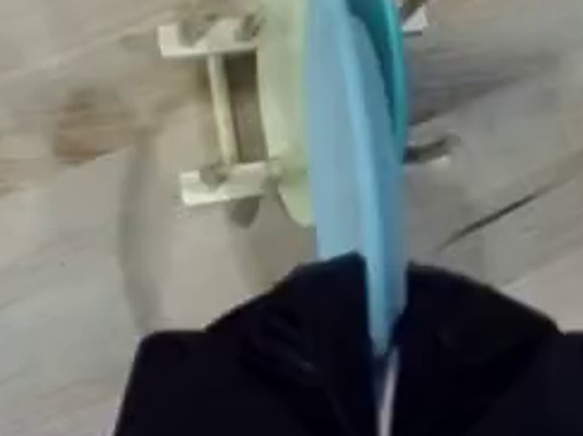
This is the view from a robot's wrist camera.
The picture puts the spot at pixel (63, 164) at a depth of 16.3 inches.
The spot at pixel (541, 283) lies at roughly 17.1 inches from the camera.
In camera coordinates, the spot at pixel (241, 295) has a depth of 16.6 inches.
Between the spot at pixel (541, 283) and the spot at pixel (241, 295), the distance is 5.9 inches.
